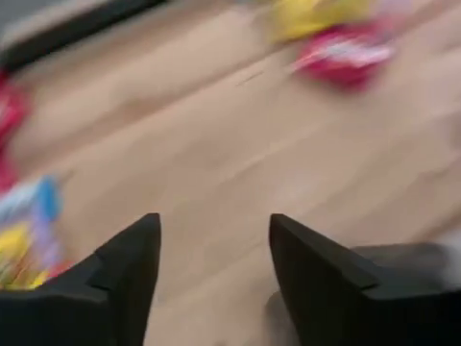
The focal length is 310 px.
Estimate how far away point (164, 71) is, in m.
0.30
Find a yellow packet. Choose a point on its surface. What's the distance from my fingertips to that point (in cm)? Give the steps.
Where the fingertips would meet: at (219, 230), depth ≈ 11.0 cm
Yellow packet: at (304, 17), depth ≈ 29.9 cm
Forward = object depth − fingertip depth = 29.9 − 11.0 = 18.9 cm
Right of the fingertips ≈ 10.1 cm
Down from the fingertips ≈ -17.2 cm
Straight-line distance = √(forward² + right² + down²) = √(18.9² + 10.1² + (-17.2)²) = 27.5 cm
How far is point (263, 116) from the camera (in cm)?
29.9
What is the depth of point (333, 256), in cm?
7.3
